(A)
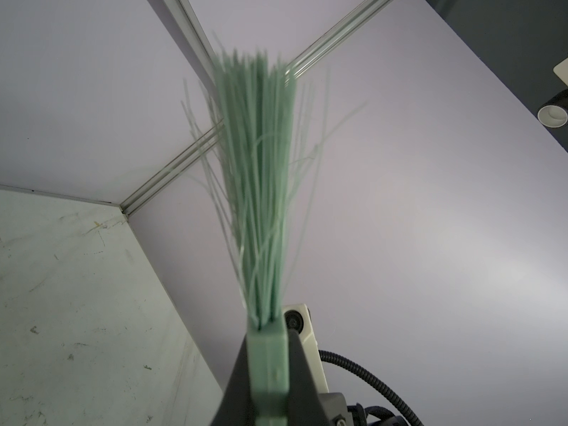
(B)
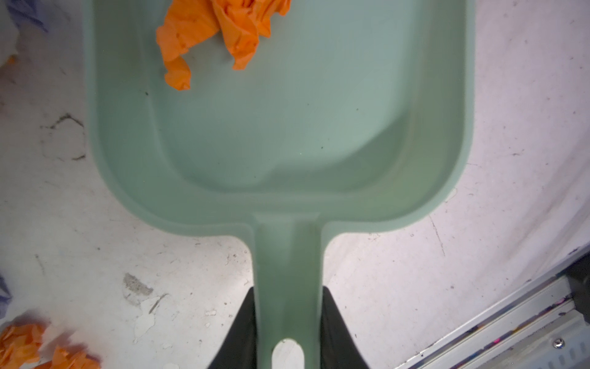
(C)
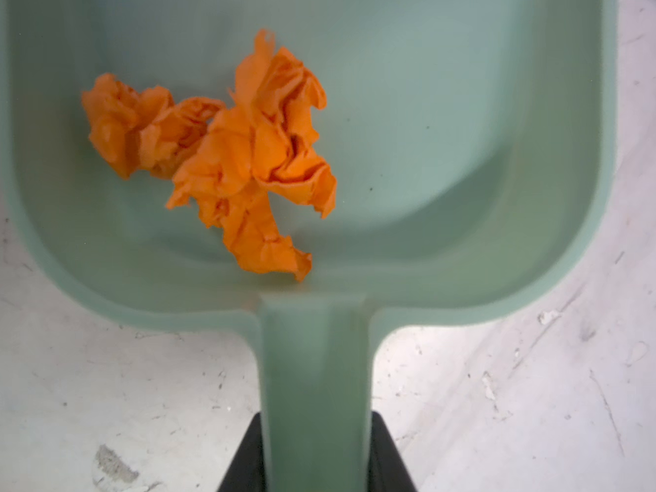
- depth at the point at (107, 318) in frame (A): 16 inches
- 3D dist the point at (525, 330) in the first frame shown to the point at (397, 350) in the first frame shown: 11 inches
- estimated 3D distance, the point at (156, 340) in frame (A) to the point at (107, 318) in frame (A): 4 inches
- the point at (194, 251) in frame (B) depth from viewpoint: 5 inches
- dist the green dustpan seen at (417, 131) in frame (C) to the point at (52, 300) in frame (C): 5 inches
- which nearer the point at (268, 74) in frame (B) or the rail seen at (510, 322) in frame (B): the point at (268, 74) in frame (B)
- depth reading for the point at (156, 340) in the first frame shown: 18 inches
